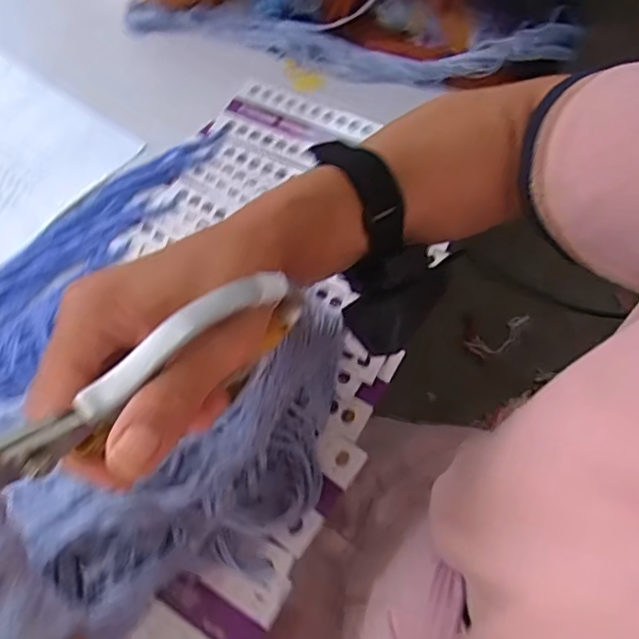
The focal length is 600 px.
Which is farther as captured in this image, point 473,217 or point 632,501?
point 473,217

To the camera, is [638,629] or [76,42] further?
[76,42]

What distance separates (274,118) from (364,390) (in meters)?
0.300

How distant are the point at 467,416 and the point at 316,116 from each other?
2.613 ft

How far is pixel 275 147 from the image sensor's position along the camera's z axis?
56.9 cm

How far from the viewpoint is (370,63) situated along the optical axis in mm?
642

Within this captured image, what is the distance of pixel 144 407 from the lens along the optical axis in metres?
0.198

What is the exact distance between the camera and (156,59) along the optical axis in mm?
664

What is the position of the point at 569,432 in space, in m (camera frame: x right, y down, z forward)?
(0.101, 0.046, 0.259)

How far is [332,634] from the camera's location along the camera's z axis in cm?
46.4

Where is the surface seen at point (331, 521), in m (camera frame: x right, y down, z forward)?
(0.007, 0.165, 0.497)

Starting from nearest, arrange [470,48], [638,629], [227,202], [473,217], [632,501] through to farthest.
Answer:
[638,629] < [632,501] < [473,217] < [227,202] < [470,48]

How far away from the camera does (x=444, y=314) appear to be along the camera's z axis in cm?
129.3

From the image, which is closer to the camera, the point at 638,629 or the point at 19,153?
the point at 638,629

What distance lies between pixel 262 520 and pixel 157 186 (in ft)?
0.996

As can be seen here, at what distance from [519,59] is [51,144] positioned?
472 millimetres

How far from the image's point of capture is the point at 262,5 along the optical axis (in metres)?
0.648

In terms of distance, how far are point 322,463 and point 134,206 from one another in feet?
0.895

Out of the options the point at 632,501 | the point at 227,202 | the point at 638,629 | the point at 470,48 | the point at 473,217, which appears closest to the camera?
the point at 638,629

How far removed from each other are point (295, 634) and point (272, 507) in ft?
0.425

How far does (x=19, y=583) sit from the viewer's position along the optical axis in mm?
223

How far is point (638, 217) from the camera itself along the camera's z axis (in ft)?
0.930

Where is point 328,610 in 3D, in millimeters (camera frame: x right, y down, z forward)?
(4, 225, 474)
